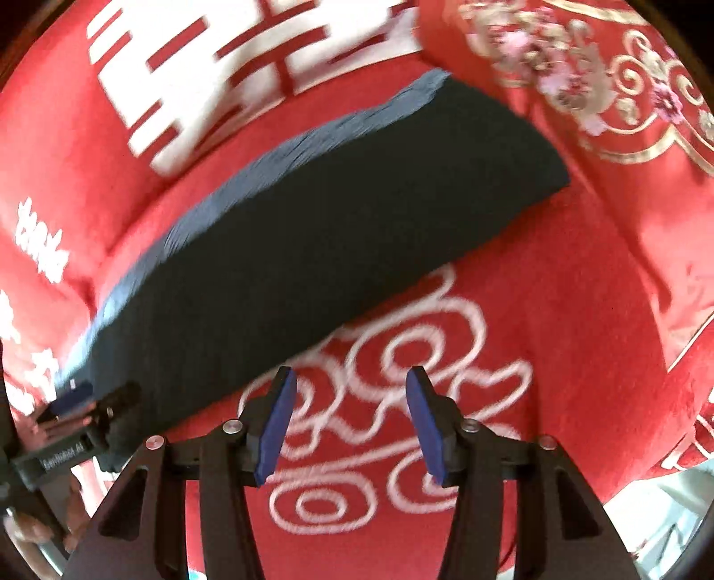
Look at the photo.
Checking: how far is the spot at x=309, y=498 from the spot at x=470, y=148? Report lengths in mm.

About 241 mm apart.

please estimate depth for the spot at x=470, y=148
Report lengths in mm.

That's 143 mm.

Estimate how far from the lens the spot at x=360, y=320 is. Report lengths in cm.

The depth is 15.0 cm.

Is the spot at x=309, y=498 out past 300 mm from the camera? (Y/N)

N

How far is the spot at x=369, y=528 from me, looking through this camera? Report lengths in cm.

The camera is 12.4 cm from the spot at x=369, y=528.

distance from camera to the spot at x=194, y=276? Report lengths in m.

The camera is 0.187 m from the spot at x=194, y=276.

